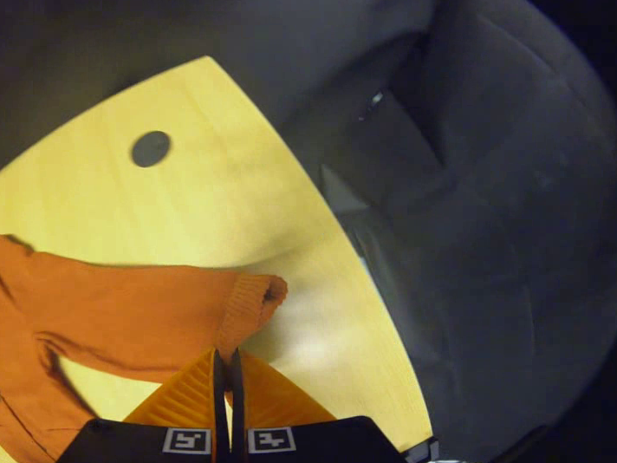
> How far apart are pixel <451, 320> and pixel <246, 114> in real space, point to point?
Around 0.742 m.
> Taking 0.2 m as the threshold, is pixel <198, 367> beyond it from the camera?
No.
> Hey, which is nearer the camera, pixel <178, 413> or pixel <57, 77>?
Pixel <178, 413>.
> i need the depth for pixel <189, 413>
Around 0.071 m.
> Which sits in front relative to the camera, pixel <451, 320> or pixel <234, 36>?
Pixel <234, 36>.
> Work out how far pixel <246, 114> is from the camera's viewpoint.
Around 0.300 m.
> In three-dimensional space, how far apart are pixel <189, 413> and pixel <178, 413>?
Around 0.004 m.
